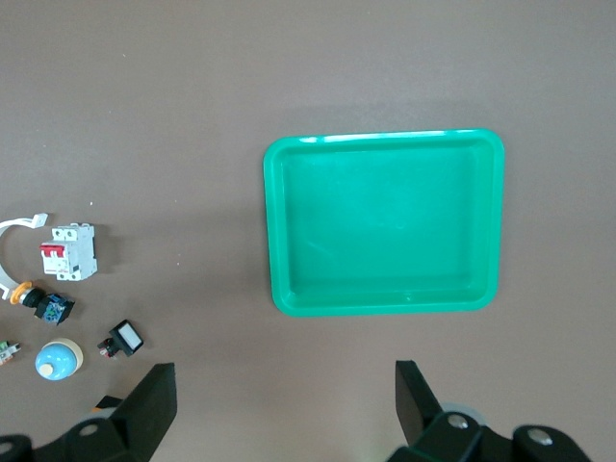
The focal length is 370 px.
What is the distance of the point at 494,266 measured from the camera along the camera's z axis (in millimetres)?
542

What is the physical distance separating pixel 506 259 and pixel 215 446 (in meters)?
0.57

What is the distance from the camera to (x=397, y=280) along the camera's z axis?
1.872ft

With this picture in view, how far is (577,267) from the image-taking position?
55.9cm

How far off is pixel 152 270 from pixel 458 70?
0.53 meters

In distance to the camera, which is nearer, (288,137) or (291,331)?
(288,137)

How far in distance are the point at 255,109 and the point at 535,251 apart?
1.521 ft

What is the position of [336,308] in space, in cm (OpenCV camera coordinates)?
(3.9, 11.4, 55.7)

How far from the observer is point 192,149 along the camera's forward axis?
21.18 inches

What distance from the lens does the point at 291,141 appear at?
50.8cm

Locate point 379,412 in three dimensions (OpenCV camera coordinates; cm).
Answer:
(11.6, 30.0, 61.8)

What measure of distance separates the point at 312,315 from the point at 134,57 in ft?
1.46

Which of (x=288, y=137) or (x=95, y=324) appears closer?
(x=288, y=137)

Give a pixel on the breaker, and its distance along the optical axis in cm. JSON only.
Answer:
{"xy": [70, 252], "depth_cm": 51.3}

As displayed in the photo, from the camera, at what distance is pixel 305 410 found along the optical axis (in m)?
0.62

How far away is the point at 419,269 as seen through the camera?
56.7 centimetres

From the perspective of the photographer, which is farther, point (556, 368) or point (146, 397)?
point (556, 368)

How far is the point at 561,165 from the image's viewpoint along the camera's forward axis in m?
0.53
